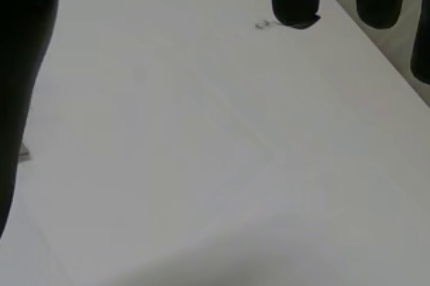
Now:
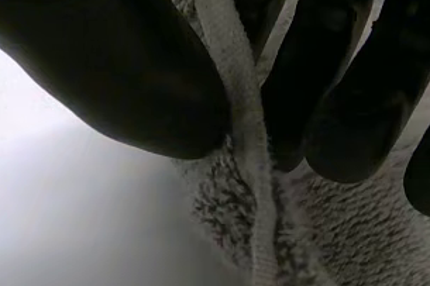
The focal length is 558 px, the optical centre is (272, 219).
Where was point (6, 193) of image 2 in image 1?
out of view
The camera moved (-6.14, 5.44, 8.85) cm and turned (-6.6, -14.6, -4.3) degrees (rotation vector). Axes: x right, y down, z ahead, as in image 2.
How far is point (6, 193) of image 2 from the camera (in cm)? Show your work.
Match in image 1: out of view, so can't triangulate
Depth by eye ≈ 14.0 cm
